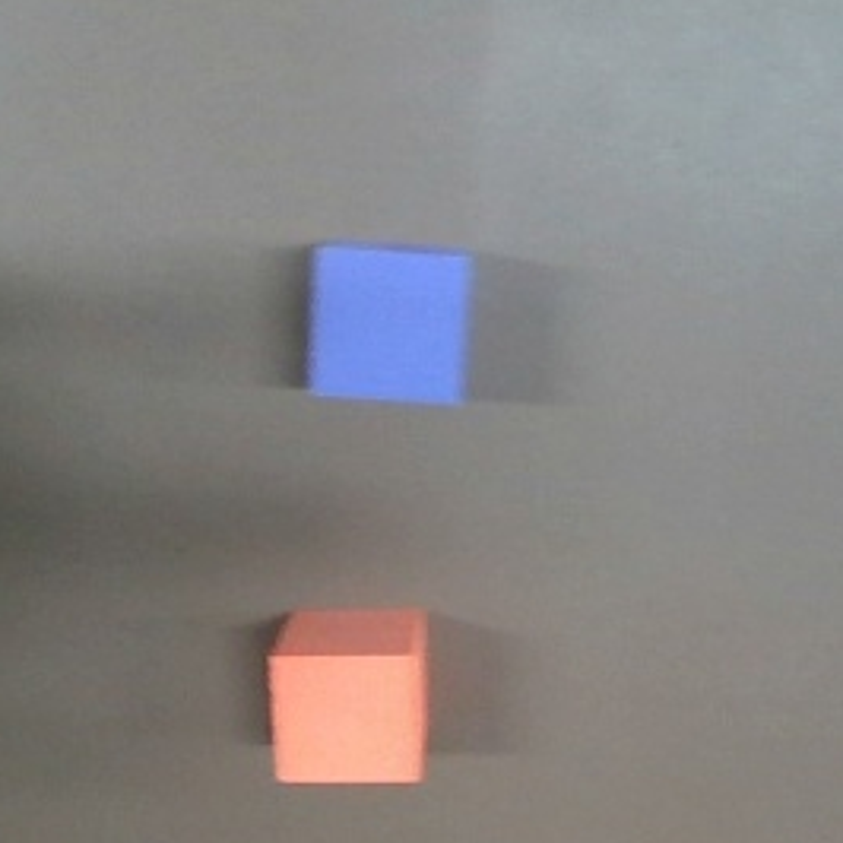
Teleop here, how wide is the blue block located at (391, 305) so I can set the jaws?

6.1 centimetres

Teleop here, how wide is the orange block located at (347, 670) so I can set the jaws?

6.7 centimetres

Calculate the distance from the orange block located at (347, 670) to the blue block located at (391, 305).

15.8 centimetres

